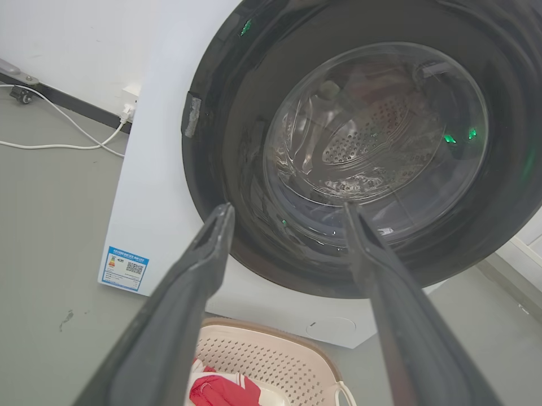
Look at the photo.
At what distance from the camera does the spot at pixel x=98, y=39 appear, in m? Number only.
0.860
What's the depth to the spot at pixel x=341, y=166, in m? Number only.
0.457
Which has more distance from the camera: the spot at pixel x=19, y=266 or the spot at pixel x=331, y=136?
spot at pixel x=19, y=266
